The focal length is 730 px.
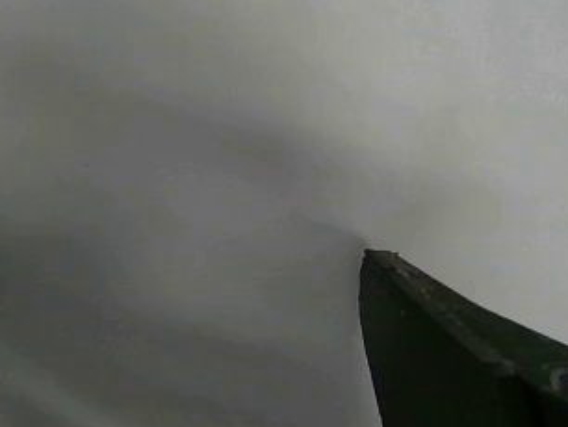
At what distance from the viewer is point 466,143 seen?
0.511ft

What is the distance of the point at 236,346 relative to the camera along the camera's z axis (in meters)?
0.162

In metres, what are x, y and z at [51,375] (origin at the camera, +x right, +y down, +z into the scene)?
(-0.051, 0.036, 0.156)

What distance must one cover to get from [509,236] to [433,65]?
4.1 cm

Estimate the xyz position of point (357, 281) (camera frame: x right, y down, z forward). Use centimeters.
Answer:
(1.5, 1.4, 16.1)

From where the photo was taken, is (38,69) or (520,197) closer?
(38,69)

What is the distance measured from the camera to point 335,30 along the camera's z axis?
144mm

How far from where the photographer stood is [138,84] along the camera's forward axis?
0.140 m

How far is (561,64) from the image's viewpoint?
15.4cm

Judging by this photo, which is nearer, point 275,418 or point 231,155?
point 231,155

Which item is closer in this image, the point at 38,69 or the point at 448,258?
the point at 38,69

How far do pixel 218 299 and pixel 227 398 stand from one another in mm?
24

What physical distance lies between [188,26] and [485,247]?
0.079 metres

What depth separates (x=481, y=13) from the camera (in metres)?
0.148

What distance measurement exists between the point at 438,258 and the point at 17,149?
9.2cm

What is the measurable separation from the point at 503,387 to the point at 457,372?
0.047 feet

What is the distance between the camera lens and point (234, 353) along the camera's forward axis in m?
0.162

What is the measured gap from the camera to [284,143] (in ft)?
0.489

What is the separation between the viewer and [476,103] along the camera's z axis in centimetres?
15.3

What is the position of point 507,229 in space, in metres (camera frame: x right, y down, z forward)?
(0.047, 0.003, 0.163)

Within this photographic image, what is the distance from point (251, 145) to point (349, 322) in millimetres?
46
